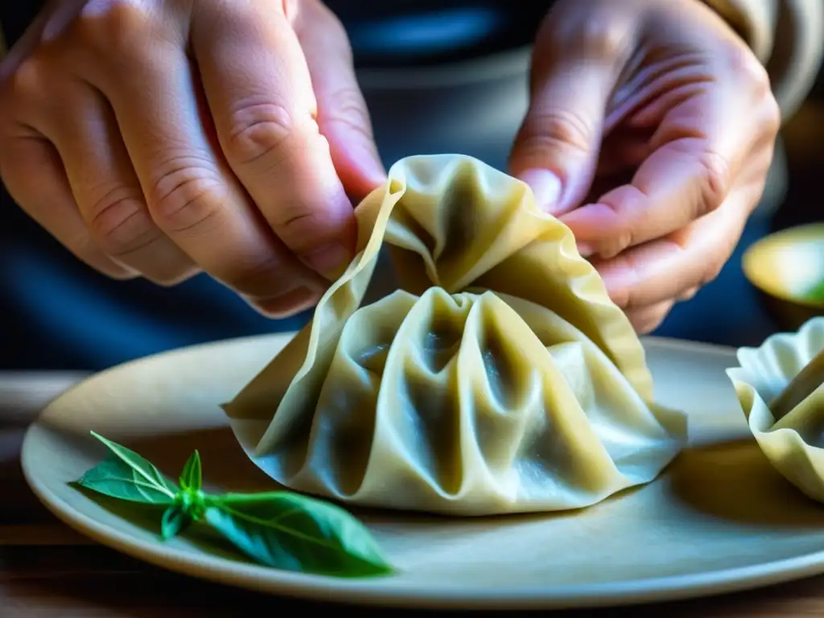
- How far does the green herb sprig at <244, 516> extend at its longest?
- 2.5 inches
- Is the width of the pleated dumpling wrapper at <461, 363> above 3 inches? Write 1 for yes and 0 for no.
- 1
